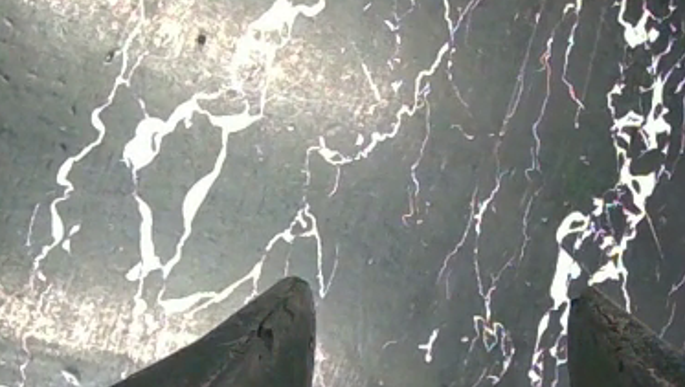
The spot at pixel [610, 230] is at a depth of forty-one centimetres.
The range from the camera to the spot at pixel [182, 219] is thirty-two centimetres.
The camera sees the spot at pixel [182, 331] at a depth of thirty-three centimetres.
